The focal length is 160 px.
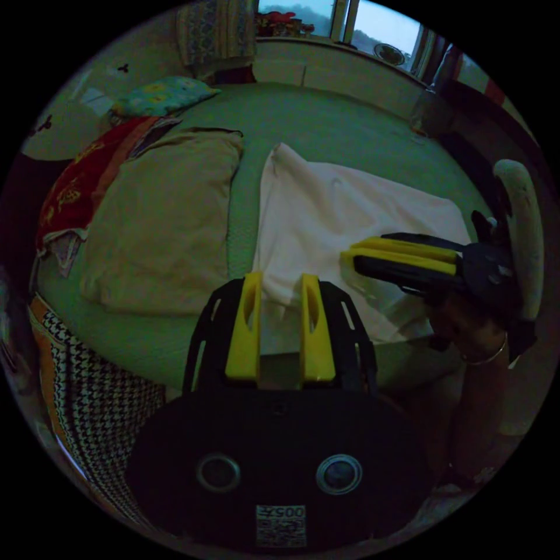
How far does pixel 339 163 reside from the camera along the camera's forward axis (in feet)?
1.132

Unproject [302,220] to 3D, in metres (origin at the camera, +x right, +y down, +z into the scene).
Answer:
(0.034, -0.115, 0.276)

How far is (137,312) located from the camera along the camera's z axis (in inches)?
8.68

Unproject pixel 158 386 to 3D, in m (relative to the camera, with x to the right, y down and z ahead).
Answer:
(-0.664, 0.539, 0.620)

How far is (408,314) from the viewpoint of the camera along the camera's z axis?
0.789 ft

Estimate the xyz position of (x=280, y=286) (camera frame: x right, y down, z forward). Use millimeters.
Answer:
(-3, 1, 238)

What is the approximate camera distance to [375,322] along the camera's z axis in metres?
0.238

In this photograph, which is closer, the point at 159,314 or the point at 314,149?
the point at 159,314

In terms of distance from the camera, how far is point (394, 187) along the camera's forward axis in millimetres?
330

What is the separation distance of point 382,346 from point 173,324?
1.198 ft

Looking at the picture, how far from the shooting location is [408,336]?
241mm

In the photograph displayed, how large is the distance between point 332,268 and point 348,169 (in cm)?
28.3

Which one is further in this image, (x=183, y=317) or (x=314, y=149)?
(x=314, y=149)

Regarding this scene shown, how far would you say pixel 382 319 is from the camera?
0.239 m

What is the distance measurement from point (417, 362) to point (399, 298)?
15.5cm

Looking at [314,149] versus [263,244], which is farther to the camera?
[314,149]

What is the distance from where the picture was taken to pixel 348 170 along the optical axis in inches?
12.87

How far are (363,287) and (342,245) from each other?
80 mm

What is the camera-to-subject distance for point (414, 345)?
24.8 cm

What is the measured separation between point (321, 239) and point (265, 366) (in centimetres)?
22.7

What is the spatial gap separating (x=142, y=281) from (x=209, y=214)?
16.4 centimetres
